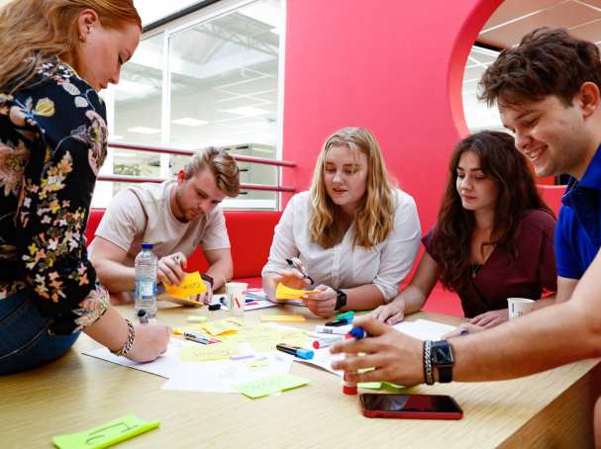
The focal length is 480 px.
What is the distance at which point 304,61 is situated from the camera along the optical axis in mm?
3656

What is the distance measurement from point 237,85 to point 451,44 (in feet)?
23.8

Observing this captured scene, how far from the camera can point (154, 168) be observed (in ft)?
30.9

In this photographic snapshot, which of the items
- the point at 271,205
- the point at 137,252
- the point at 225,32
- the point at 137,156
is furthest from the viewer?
the point at 137,156

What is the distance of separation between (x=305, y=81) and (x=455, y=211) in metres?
2.21

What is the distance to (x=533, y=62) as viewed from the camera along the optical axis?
117cm

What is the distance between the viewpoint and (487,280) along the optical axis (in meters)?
1.61

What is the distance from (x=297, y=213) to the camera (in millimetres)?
1946

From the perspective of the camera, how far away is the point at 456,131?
2648 mm

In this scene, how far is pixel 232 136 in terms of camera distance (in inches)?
505

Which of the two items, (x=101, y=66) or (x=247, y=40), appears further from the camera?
(x=247, y=40)

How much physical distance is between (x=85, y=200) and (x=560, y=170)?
3.64 ft

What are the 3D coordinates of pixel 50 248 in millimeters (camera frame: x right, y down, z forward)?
(-404, 39, 779)

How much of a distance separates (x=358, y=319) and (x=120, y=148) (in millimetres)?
2251

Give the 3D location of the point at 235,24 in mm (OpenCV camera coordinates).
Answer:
(-862, -2644, 6344)

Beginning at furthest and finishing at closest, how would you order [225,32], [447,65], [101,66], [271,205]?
[225,32] → [271,205] → [447,65] → [101,66]

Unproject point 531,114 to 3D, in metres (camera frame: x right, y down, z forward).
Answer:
(0.57, -0.27, 1.20)

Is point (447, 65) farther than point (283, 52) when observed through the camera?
No

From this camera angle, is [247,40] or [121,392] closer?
[121,392]

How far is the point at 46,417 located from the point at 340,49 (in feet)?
10.1

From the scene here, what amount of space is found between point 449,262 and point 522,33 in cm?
516

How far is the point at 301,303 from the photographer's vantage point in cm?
172

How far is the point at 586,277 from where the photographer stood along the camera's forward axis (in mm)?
854
